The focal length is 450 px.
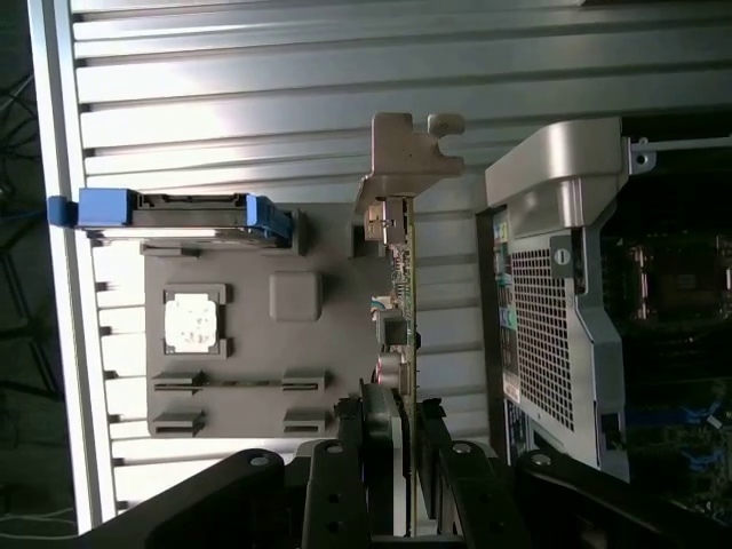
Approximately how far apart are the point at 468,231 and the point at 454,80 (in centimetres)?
13.5

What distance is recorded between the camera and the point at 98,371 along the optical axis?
0.402m

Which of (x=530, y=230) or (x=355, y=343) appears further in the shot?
(x=355, y=343)

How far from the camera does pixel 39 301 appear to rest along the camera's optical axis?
48.83 inches

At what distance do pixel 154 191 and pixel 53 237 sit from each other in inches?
3.89

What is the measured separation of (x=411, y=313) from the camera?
0.474 ft

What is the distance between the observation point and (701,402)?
392 millimetres

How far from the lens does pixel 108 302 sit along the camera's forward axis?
402mm

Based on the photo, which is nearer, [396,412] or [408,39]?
[396,412]

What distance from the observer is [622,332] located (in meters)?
0.389

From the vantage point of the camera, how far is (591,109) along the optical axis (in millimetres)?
401

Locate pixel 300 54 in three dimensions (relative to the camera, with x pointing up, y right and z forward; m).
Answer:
(0.201, -0.057, 0.398)

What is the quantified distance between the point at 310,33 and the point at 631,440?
0.459 meters

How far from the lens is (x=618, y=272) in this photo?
1.269ft

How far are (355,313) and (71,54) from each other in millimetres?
345

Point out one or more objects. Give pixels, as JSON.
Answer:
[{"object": "gpu", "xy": [399, 297]}]

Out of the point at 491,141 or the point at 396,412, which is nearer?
the point at 396,412

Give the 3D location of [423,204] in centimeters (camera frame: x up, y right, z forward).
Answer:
(6.8, 5.3, 40.3)
